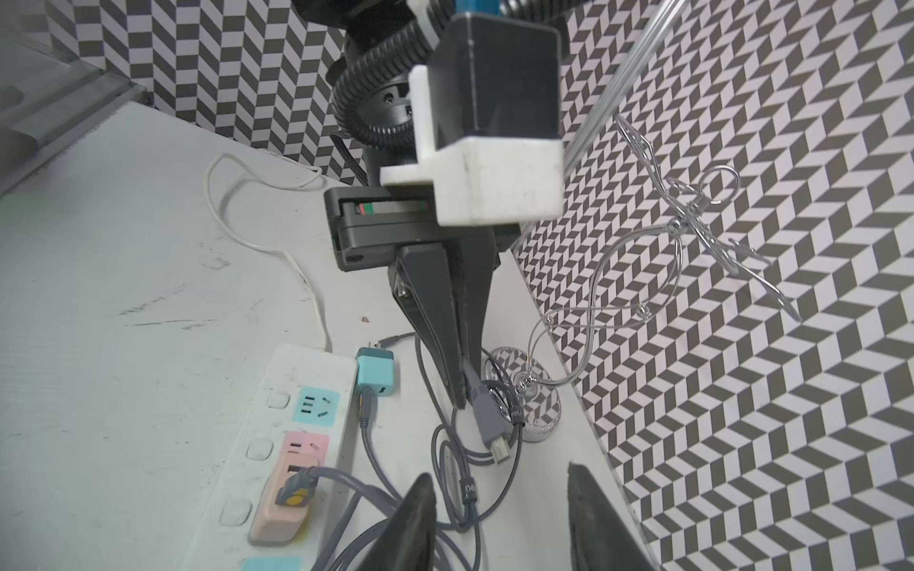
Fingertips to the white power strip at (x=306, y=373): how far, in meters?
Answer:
0.292 meters in a straight line.
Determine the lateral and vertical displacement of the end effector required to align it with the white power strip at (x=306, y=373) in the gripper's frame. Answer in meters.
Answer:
It's 0.177 meters left and 0.125 meters down in the gripper's frame.
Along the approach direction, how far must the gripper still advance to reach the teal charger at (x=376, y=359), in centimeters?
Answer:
Close to 24.9 centimeters.
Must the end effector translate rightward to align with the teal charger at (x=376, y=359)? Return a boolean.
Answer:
False
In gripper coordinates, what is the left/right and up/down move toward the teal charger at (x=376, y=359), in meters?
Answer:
The sideways and vertical offset from the gripper's axis to the teal charger at (x=376, y=359) is 0.123 meters left and 0.148 meters down.
